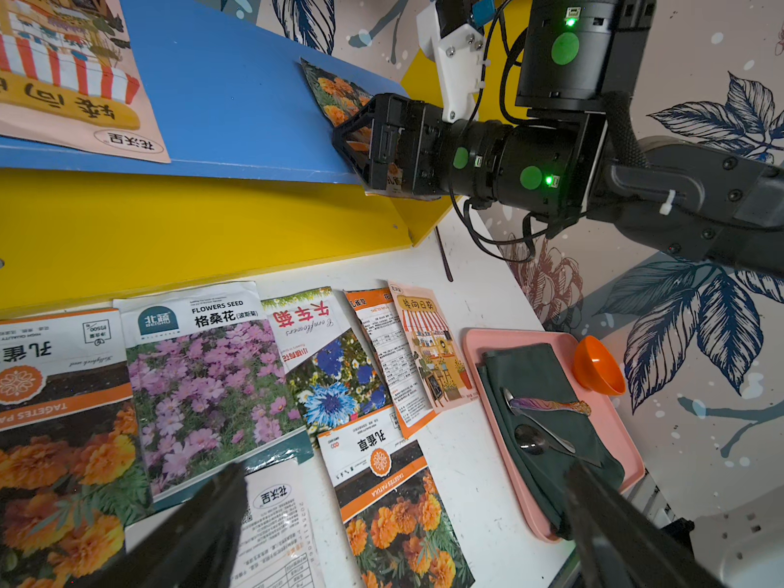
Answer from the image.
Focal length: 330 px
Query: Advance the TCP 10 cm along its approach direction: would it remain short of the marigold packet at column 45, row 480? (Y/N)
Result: N
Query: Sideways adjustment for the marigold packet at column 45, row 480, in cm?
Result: left by 21.6 cm
